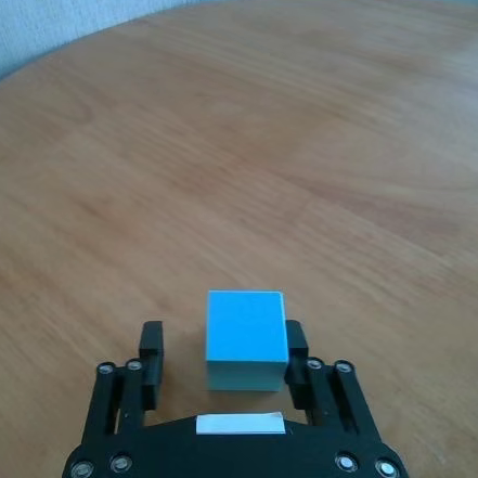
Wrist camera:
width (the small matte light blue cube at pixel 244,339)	30 mm.
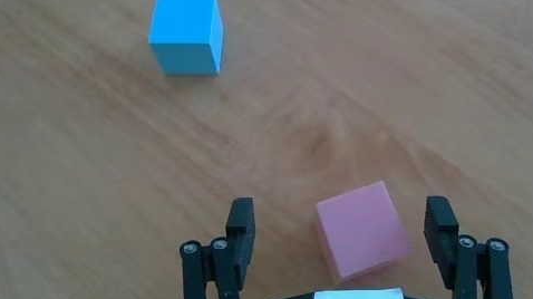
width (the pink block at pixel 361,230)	31 mm.
